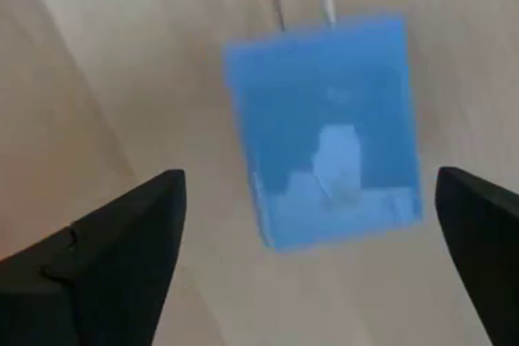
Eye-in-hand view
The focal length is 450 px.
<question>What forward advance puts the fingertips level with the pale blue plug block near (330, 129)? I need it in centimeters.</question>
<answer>1.2 cm</answer>
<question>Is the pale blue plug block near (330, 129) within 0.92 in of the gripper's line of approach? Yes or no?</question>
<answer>Yes</answer>
